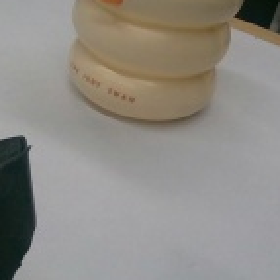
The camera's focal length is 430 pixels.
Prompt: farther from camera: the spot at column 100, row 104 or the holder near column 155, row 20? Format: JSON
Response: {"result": "spot at column 100, row 104"}

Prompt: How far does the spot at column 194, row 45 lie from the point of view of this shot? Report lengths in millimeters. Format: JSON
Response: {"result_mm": 245}

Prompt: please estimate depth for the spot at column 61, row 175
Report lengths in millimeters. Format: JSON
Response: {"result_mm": 228}

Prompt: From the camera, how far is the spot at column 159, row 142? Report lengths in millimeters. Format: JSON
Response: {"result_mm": 265}

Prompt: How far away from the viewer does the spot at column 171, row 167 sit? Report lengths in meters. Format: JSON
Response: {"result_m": 0.248}

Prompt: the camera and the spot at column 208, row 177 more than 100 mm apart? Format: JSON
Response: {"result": true}

